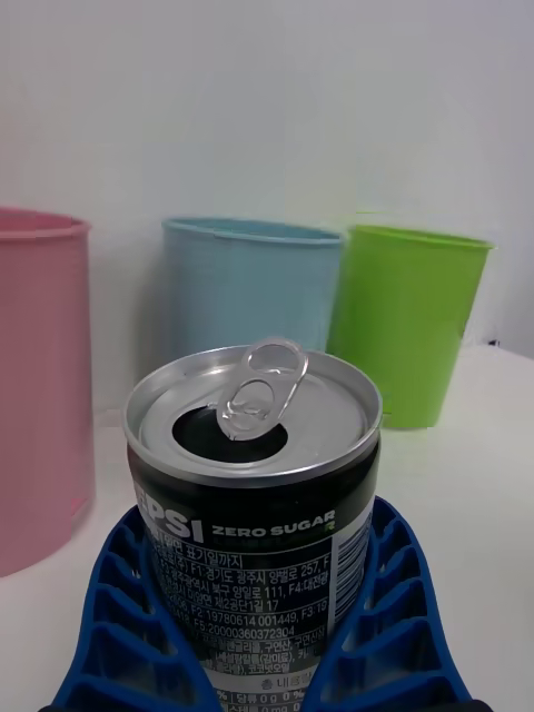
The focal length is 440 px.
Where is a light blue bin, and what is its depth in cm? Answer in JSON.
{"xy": [217, 283], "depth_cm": 32.9}
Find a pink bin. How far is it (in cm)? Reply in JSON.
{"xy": [47, 465], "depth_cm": 28.6}
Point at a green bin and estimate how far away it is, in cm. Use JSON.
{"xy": [406, 313], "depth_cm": 47.7}
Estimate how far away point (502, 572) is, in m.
0.33
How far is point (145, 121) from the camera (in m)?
0.39
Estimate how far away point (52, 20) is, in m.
0.33
